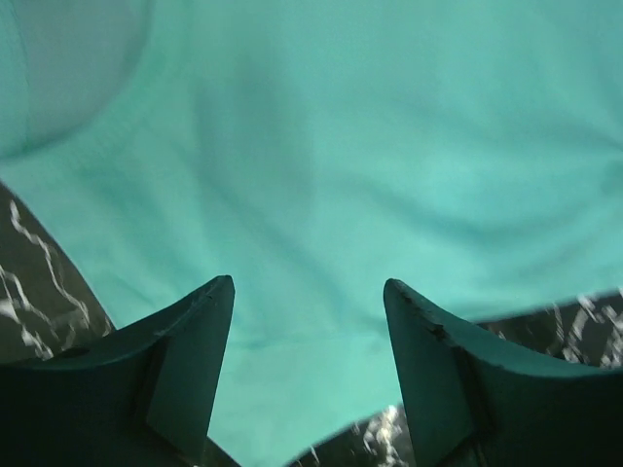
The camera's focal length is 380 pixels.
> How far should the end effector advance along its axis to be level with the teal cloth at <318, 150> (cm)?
Looking down the gripper's axis, the fingertips are behind the teal cloth at <318, 150> by 9.1 cm.
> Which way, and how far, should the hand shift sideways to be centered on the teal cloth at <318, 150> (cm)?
Centering the tool tip on the teal cloth at <318, 150> calls for a sideways translation of 0.5 cm right.
